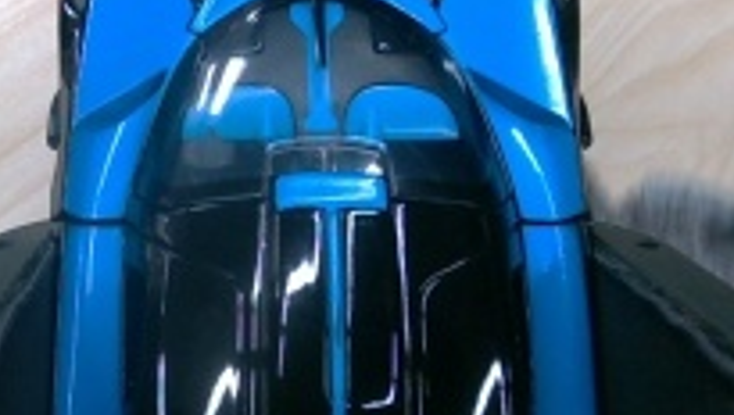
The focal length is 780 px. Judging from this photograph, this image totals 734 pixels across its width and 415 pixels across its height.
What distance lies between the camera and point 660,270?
3.27 inches

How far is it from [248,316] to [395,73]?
31mm

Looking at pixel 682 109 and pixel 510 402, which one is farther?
pixel 682 109

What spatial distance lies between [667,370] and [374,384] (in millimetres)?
27

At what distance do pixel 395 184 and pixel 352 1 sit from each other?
22 millimetres

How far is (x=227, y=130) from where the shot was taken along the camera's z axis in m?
0.085

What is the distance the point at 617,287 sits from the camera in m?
0.084

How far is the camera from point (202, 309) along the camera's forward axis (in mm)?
81

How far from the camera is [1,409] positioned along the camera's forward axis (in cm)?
6.6

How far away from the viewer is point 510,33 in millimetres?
90

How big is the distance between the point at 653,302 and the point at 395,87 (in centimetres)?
3.4

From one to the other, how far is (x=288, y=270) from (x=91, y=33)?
35 millimetres

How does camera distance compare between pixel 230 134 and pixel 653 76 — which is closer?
pixel 230 134

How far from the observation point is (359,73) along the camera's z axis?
3.45 inches

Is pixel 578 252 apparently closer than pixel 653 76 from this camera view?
Yes

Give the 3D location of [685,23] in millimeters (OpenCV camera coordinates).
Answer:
(104, -62, 281)

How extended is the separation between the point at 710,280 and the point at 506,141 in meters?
0.024

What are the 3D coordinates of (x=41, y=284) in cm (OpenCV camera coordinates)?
(-3.4, 0.8, 7.7)

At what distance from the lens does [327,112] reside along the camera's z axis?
8.6 cm

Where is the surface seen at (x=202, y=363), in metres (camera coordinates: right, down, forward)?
(-0.017, 0.016, 0.080)

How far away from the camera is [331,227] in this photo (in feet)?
0.269
